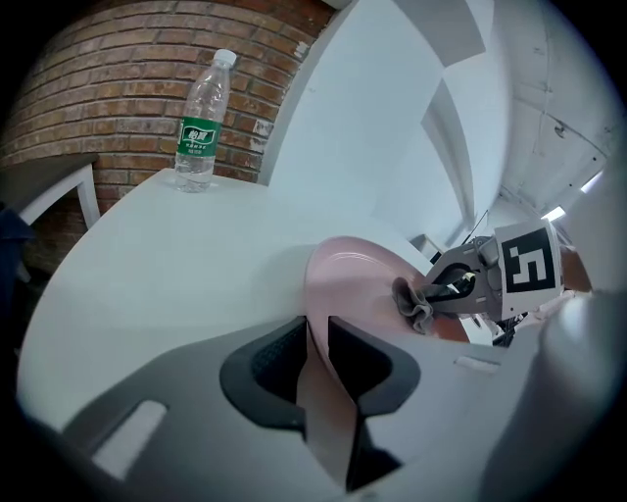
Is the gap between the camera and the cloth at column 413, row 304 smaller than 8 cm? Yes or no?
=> No.
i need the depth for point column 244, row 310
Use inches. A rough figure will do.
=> 4 in.
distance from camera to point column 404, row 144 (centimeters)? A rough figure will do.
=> 42 cm.
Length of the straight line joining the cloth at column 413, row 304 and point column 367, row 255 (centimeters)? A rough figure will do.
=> 9 cm.
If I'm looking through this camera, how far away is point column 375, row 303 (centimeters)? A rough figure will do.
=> 16 cm.
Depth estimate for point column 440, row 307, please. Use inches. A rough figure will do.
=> 6 in.
